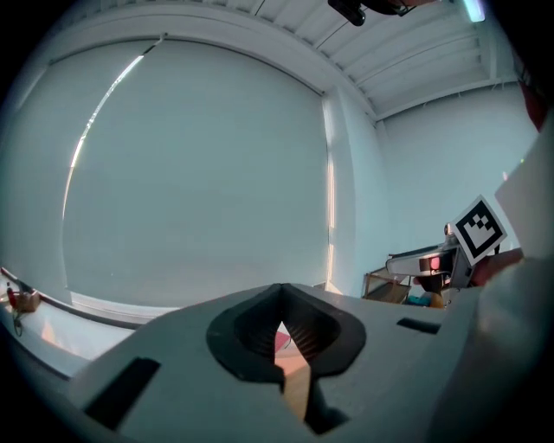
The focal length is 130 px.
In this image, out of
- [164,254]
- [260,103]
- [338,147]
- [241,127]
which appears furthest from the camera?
[338,147]

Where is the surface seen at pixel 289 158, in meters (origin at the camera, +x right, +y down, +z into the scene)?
(0.090, -0.428, 0.857)

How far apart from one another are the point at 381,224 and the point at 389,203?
50.2 centimetres

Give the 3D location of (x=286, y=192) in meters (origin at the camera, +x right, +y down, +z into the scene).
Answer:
(0.067, -0.180, 0.833)

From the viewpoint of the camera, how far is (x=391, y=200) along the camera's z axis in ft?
4.54

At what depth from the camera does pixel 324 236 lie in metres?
1.00

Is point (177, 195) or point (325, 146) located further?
point (325, 146)

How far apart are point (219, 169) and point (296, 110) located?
0.88 meters

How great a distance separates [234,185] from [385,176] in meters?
1.91

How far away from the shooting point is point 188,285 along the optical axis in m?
0.52

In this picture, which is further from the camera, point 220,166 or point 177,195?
point 220,166

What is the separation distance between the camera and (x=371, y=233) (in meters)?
1.03

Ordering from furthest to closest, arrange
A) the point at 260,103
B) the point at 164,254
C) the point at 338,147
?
the point at 338,147
the point at 260,103
the point at 164,254

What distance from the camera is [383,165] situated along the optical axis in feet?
4.61

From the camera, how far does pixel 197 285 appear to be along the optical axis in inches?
21.33

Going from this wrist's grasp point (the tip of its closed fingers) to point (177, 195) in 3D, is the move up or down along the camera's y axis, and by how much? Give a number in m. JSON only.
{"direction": "up", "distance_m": 0.167}

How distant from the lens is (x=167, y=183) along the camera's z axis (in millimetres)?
495

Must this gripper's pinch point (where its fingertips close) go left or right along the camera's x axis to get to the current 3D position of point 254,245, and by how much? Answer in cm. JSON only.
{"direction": "left", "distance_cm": 13.3}

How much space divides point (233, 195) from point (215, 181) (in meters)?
0.12

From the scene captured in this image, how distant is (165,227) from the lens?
49.0 cm

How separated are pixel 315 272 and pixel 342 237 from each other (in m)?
0.35

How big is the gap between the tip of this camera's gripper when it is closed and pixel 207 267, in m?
0.61

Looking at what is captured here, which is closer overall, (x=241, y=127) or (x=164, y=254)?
(x=164, y=254)

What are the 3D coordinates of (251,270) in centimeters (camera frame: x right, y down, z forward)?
(-13.9, 27.9, 68.9)

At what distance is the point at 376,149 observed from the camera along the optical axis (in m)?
1.34

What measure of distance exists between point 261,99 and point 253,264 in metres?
1.15

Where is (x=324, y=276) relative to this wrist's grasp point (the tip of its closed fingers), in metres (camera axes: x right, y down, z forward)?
(0.383, 0.412, 0.883)
